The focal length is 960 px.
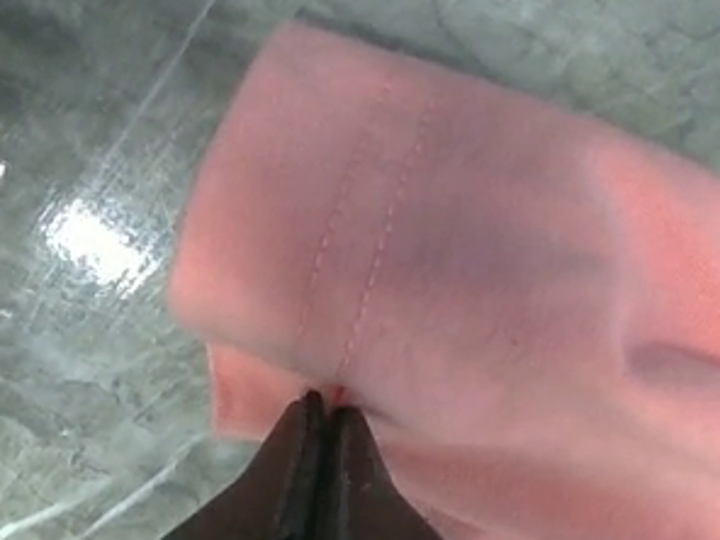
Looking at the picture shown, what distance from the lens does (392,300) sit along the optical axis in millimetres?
148

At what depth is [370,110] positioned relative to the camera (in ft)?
0.470

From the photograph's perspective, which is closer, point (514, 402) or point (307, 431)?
point (307, 431)

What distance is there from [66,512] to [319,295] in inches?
2.28

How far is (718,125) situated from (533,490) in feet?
0.214

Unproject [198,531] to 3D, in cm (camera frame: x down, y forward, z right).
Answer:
(2.6, 9.3, -1.6)

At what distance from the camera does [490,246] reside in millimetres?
147

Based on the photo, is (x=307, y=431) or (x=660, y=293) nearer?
(x=307, y=431)

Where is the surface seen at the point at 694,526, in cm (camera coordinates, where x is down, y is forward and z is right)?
(4.4, 16.0, 5.7)

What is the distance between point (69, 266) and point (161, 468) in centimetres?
3.7

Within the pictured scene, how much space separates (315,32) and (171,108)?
0.078ft

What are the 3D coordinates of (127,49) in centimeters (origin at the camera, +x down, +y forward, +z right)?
(-3.2, 14.0, -3.4)

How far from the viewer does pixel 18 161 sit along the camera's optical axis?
0.143 m

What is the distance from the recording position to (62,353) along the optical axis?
0.498ft

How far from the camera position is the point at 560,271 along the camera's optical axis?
5.80 inches

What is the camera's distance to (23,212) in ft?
0.476

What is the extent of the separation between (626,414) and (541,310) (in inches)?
0.89

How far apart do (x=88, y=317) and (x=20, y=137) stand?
2.9cm

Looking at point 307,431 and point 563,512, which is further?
point 563,512

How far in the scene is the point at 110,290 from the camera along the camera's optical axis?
0.490ft

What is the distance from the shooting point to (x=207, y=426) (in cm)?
15.6
